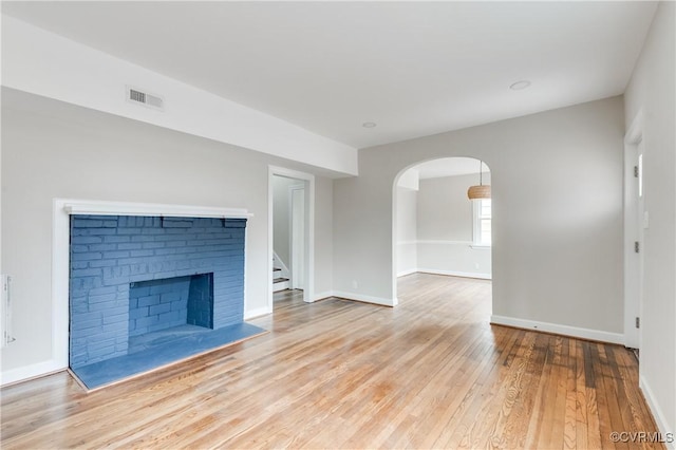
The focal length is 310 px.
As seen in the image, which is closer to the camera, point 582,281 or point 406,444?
point 406,444

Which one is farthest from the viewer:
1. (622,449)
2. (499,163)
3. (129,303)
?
(499,163)

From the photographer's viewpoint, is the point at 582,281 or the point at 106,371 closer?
the point at 106,371

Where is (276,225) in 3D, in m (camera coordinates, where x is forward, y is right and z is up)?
(6.96, -1.37, -0.01)

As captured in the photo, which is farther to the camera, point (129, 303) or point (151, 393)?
point (129, 303)

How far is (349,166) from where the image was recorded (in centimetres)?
535

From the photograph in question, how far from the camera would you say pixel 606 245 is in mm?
3461

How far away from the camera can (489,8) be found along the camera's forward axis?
2.04m

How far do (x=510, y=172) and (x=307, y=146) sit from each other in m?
2.73

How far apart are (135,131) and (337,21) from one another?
2.23m

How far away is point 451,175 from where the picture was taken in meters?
8.46

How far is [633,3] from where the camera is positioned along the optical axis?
6.55ft

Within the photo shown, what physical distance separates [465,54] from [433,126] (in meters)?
1.78

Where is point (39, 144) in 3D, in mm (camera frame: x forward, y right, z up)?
(2674, -2543, 689)

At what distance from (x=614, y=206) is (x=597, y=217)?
18cm

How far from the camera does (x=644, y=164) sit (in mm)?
2420

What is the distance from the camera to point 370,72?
2.87 meters

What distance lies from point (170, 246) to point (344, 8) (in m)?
2.81

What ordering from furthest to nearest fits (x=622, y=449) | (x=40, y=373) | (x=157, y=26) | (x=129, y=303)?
(x=129, y=303) > (x=40, y=373) > (x=157, y=26) > (x=622, y=449)

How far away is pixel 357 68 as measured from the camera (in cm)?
279

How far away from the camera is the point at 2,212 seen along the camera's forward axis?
2490 millimetres

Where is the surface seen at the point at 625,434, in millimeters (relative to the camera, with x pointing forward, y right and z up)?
(1913, 1755, -1279)

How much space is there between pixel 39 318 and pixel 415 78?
395 cm
